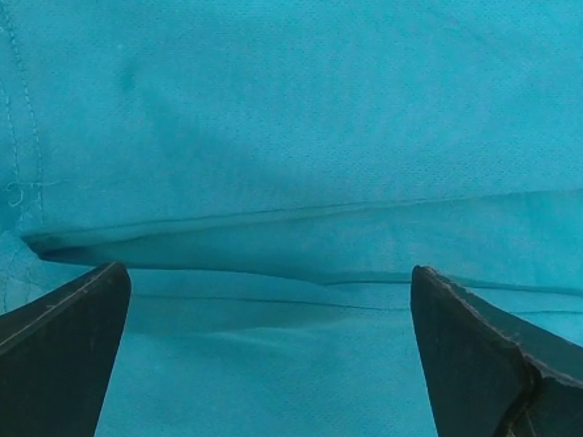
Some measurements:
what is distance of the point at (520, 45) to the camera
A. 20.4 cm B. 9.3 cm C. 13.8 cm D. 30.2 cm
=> A. 20.4 cm
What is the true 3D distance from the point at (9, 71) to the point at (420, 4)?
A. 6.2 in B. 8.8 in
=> A. 6.2 in
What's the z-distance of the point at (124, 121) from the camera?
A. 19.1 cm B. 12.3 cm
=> A. 19.1 cm
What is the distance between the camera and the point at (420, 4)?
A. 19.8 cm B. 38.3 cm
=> A. 19.8 cm
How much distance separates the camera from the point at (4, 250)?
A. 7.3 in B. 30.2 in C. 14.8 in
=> A. 7.3 in
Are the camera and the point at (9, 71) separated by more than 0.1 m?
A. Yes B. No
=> A. Yes
